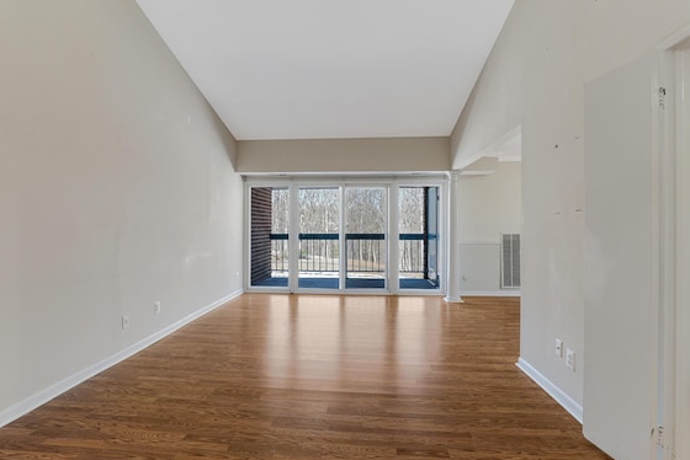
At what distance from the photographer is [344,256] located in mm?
6049

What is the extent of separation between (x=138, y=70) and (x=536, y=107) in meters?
3.68

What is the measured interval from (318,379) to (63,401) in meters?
1.80

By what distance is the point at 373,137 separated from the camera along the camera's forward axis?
5391 millimetres

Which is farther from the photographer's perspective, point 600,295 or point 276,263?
point 276,263

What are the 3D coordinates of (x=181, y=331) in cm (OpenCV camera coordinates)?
(-193, 120, 378)

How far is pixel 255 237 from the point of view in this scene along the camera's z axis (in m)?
6.15

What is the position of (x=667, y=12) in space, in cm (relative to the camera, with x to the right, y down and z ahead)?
(148, -100, 151)

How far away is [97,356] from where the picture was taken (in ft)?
8.80

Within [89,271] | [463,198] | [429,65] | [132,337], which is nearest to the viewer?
[89,271]

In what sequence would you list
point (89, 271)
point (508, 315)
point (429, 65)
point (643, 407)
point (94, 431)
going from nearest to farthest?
1. point (643, 407)
2. point (94, 431)
3. point (89, 271)
4. point (429, 65)
5. point (508, 315)

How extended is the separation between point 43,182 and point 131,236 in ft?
3.08

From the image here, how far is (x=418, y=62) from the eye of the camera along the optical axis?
3802 mm

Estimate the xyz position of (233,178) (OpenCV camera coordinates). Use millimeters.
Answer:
(-1929, -881, 5540)

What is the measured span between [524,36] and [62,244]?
410 cm

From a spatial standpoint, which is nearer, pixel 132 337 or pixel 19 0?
pixel 19 0

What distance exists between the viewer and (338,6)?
3.13m

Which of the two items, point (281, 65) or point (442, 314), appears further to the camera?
point (442, 314)

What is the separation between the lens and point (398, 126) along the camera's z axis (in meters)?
5.09

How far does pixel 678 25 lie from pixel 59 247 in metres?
3.84

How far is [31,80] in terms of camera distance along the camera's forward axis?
2.14 metres

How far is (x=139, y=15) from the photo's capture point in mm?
3158

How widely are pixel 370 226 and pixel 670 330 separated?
4.66 m
